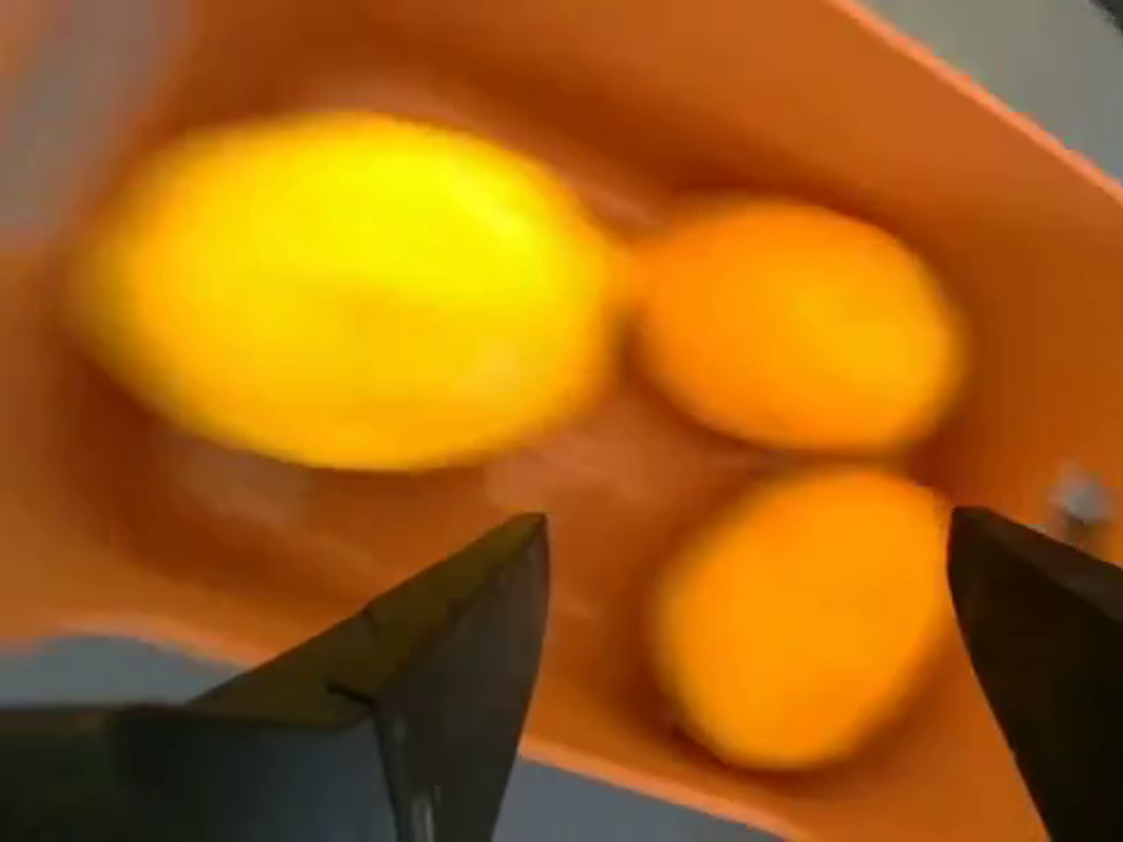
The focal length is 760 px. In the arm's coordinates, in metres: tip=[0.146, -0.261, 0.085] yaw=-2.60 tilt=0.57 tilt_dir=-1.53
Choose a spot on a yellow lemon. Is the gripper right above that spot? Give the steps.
Yellow lemon: pixel (345, 279)
Going straight down, the gripper lands at: (615, 534)
Gap right in the image ≈ -0.059 m
Gap up in the image ≈ 0.042 m
Image right, in the arm's axes = (cos(yaw), sin(yaw)) = (cos(-2.60), sin(-2.60)) = (-0.857, -0.516)
Image up, in the arm's axes = (-sin(yaw), cos(yaw)) = (0.516, -0.857)
Move = gap right · image right + gap up · image up = -0.059 · (-0.857, -0.516) + 0.042 · (0.516, -0.857) = (0.072, -0.006) m
Goal = tip + move = (0.146, -0.261) + (0.072, -0.006) = (0.218, -0.267) m
Distance to move = √(0.072² + (-0.006)²) = 0.072 m
Lined up (within 0.02 m)? 0.072 ≥ 0.02, so no
